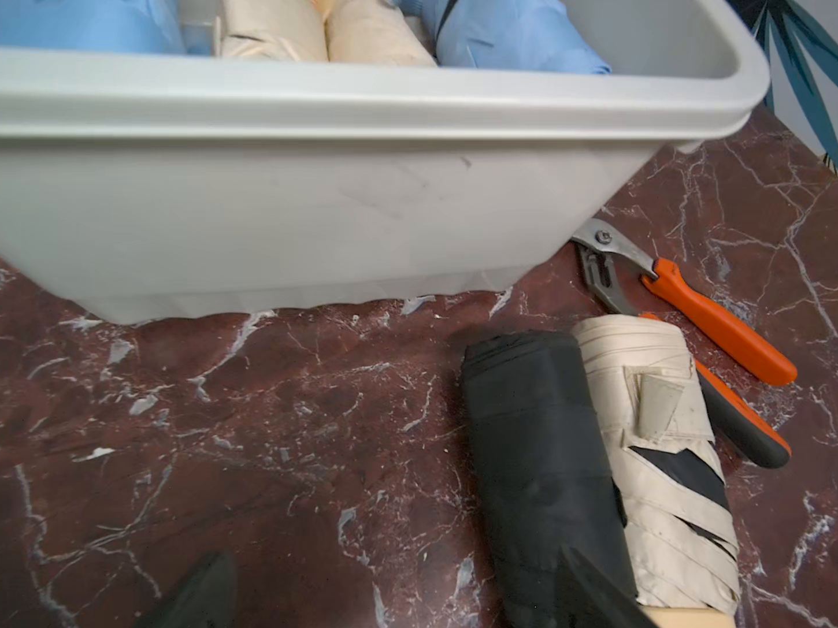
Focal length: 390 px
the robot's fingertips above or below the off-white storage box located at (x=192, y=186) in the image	below
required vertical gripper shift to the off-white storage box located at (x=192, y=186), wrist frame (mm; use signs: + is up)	75
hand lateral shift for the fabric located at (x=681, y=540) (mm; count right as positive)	137
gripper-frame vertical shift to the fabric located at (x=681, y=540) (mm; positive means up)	-71
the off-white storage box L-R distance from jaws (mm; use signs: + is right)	-59
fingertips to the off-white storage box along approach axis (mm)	61
